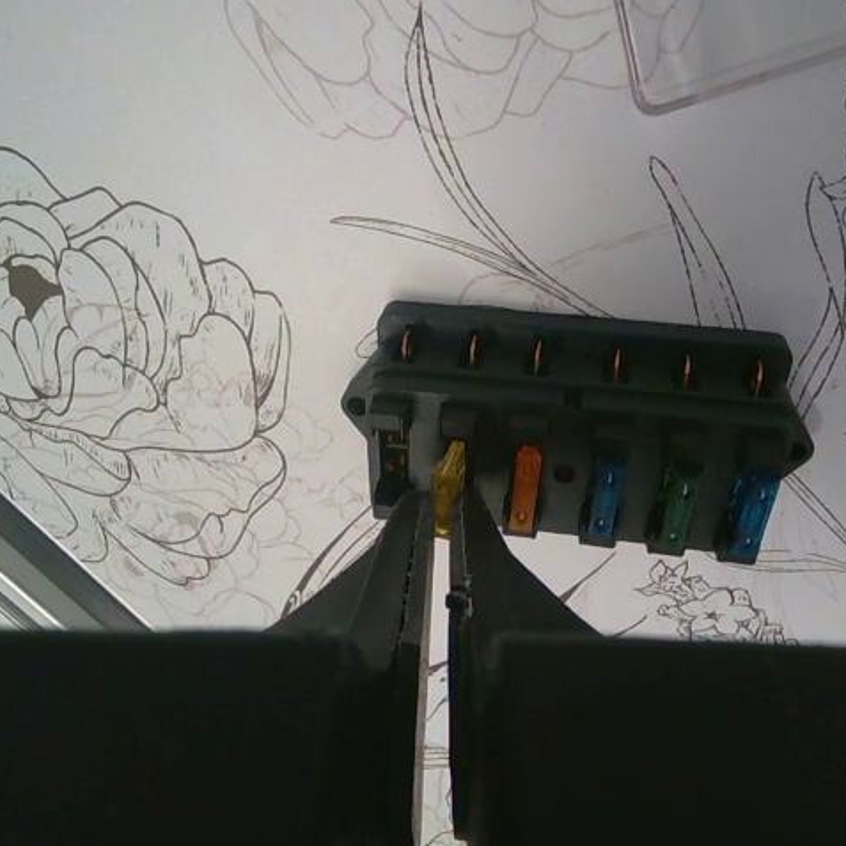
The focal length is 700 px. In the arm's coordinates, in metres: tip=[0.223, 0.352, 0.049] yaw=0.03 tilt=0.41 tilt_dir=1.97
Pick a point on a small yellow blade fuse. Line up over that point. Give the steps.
Small yellow blade fuse: at (449, 474)
Spot straight below the gripper: (432, 479)
Offset right in the image ≈ 0.006 m
Offset up in the image ≈ 0.010 m
Image right, in the arm's axes = (cos(yaw), sin(yaw)) = (cos(0.03), sin(0.03)) = (1.000, 0.030)
Image up, in the arm's axes = (-sin(yaw), cos(yaw)) = (-0.030, 1.000)
Move = offset right × image right + offset up × image up = 0.006 × (1.000, 0.030) + 0.010 × (-0.030, 1.000) = (0.006, 0.010) m
Target = tip + move = (0.223, 0.352) + (0.006, 0.010) = (0.229, 0.362) m
Distance to move = √(0.006² + 0.010²) = 0.012 m
Lined up before the move (within 0.02 m)? 0.012 < 0.02, so yes
